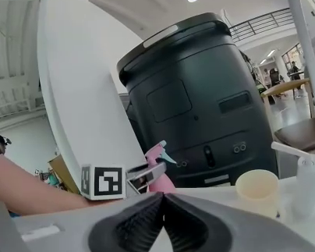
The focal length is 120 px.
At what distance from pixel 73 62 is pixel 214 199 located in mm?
604

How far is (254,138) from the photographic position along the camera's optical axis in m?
0.35

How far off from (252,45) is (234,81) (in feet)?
17.03

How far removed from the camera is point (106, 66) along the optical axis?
45.7cm

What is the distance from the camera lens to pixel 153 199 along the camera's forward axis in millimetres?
84

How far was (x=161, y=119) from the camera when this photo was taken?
46.8 centimetres

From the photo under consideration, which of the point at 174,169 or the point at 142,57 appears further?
the point at 174,169

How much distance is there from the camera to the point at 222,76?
0.37 m

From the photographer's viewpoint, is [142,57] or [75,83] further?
[142,57]

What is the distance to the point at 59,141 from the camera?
0.933ft

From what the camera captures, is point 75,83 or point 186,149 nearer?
point 75,83

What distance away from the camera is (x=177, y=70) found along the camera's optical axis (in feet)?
1.36

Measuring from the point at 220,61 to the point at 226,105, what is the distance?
158 mm

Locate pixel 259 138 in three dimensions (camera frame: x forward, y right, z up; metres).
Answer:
(0.341, 0.365, -0.038)

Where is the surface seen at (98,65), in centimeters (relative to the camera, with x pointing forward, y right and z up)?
(42.5, -23.6, 24.8)

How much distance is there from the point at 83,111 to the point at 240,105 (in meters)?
0.52

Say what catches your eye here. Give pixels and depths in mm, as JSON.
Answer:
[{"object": "bottle", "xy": [162, 184], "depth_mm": 282}]

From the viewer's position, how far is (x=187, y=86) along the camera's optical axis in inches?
16.18
